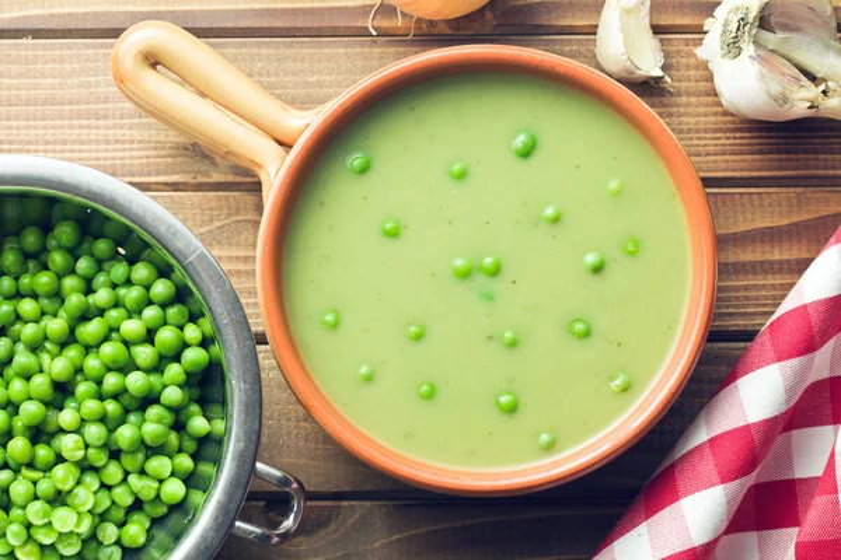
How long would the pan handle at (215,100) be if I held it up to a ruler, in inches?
3 in
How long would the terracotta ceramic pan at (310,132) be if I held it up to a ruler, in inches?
9 in
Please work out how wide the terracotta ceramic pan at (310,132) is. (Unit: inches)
6 in
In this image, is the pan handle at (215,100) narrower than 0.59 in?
No
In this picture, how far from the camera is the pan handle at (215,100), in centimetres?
55 cm
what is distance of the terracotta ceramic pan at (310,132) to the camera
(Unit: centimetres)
54 cm
